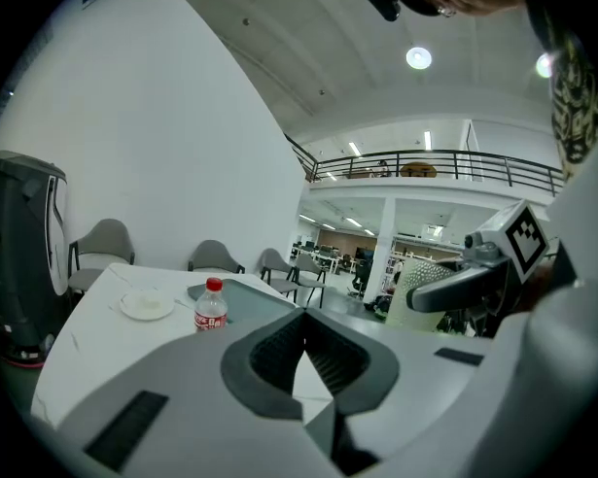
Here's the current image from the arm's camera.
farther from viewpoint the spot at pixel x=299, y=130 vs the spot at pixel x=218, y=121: the spot at pixel x=299, y=130
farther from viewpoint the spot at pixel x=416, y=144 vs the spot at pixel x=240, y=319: the spot at pixel x=416, y=144
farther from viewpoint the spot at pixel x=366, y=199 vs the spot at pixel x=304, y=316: the spot at pixel x=366, y=199
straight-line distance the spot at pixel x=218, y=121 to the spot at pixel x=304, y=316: 1.80 m
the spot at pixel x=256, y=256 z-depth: 1.76 m
